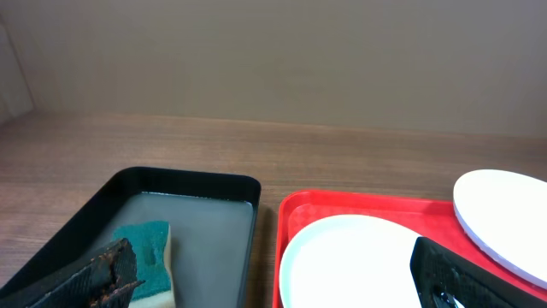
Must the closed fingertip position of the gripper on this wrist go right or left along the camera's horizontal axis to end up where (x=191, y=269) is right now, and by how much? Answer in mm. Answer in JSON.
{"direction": "left", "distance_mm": 83}

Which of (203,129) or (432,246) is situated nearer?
(432,246)

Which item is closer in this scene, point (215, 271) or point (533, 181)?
point (215, 271)

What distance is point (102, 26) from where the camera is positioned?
0.528 m

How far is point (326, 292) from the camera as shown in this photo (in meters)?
0.261

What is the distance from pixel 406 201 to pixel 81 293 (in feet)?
1.227

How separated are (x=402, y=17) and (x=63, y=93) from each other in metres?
0.713

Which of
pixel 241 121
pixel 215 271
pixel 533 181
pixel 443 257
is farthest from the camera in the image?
pixel 241 121

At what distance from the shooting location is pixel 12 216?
1.072 feet

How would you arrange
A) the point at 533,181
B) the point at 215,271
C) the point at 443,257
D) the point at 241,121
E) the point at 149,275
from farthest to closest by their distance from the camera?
the point at 241,121, the point at 533,181, the point at 215,271, the point at 149,275, the point at 443,257

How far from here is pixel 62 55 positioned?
21.93 inches

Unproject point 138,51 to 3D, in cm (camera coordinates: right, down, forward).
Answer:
(-27.0, -20.6, 55.0)

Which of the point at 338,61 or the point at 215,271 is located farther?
the point at 338,61

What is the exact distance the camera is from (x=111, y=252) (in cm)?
8.4

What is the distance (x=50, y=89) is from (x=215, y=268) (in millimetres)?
586

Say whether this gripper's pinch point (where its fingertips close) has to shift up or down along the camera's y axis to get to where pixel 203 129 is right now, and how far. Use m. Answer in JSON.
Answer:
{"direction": "up", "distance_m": 0.085}

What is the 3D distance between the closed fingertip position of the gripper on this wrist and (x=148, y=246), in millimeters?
212

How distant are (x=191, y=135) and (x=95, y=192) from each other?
0.666ft

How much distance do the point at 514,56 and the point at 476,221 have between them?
0.404 meters

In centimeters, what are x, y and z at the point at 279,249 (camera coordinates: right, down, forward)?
(0.6, 9.9, 29.1)

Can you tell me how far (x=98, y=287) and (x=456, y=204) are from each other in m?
0.383

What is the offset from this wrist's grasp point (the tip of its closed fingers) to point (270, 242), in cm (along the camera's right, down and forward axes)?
(-0.3, 6.7, 22.2)

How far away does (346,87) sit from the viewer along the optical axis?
1.903ft

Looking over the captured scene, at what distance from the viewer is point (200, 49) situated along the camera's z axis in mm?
546

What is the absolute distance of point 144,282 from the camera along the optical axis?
22.7 cm

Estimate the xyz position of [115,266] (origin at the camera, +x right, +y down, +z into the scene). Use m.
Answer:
(-0.049, 0.034, 0.085)

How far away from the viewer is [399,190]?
42.2 centimetres
